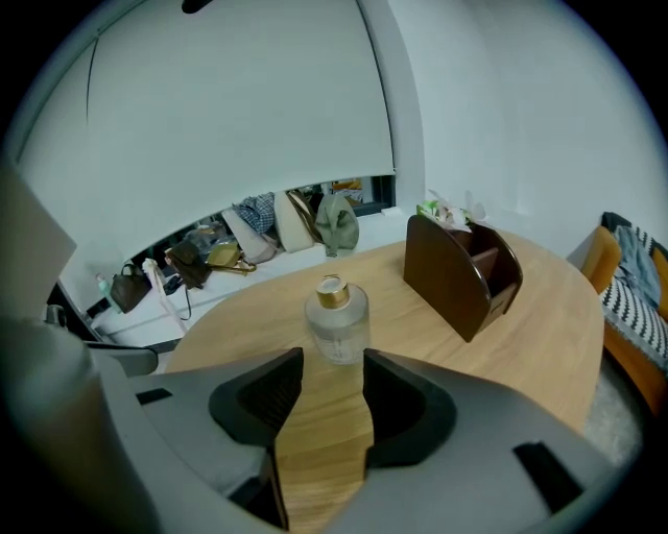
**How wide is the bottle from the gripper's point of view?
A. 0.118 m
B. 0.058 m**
B.

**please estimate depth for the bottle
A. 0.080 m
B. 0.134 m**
B.

